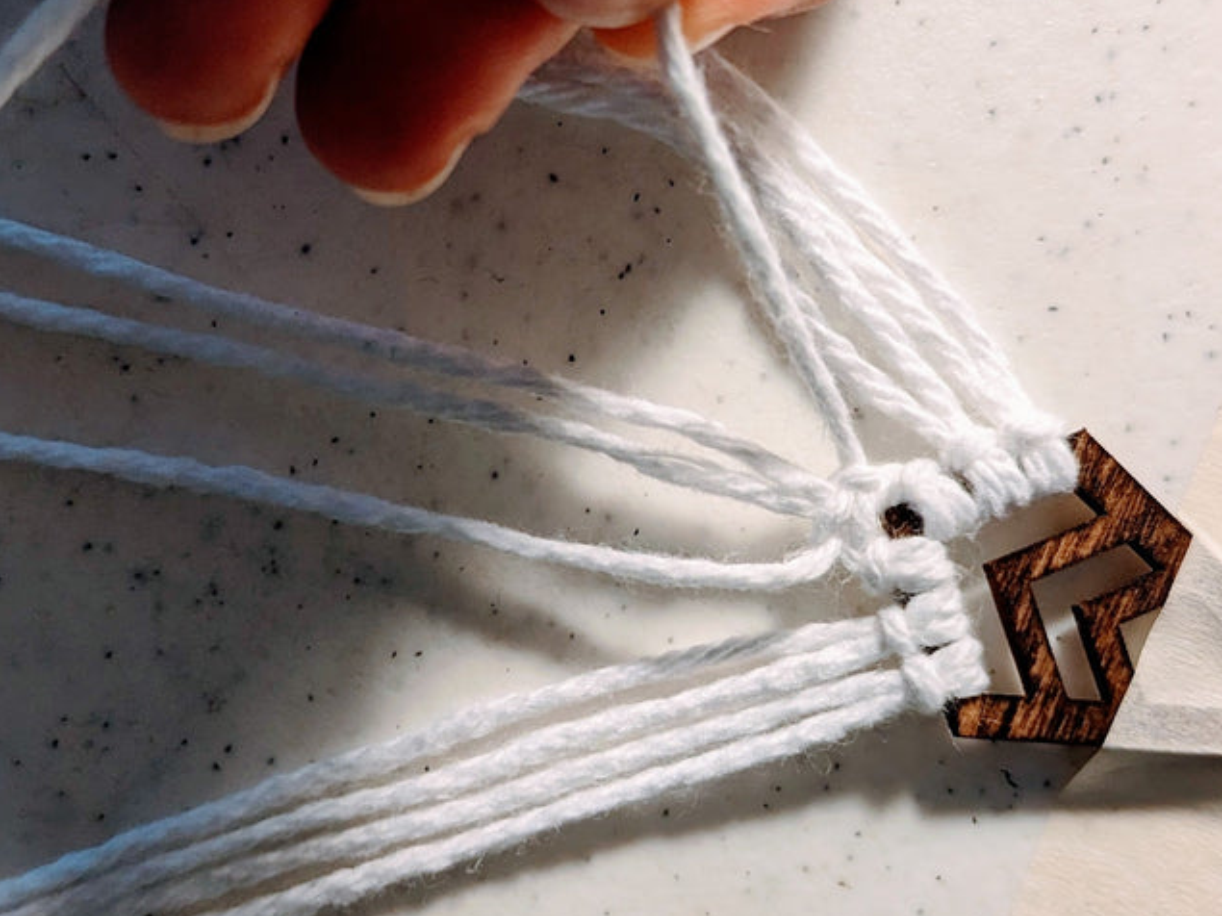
Based on this photo, what's the distance between the laser cut wood charm at [1095, 614] and the spot at [570, 668]? Tell me briefly.
Somewhere around 2.0 inches.
Tell me the distance between the spot at [441, 599] and the spot at [641, 451]. Tell me briefly.
roughly 1.0 inches
Estimate depth: the laser cut wood charm at [1095, 614]. Tell me briefly.
Estimated at 8.5 inches.
Tell me if the spot at [570, 668] is nearer to the camera than 5 inches.
No
Estimate depth: the spot at [566, 318]. Answer in a sentence.
That's 8.9 inches.
What's the depth to the spot at [641, 451]? Answer in a sentence.
That's 8.6 inches.
